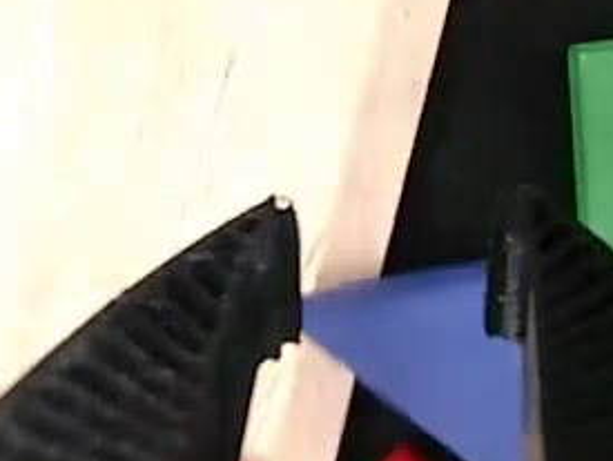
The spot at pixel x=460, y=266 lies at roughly 16.6 cm from the camera.
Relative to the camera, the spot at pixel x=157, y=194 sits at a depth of 16.9 cm.
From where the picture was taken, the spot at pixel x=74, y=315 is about 17.7 cm away.
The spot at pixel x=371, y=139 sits 16.4 cm from the camera.
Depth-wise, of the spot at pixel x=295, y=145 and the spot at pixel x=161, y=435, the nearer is the spot at pixel x=161, y=435.
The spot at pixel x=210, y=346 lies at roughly 10.5 cm from the camera.
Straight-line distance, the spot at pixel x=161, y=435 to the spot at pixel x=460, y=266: 8.1 cm.
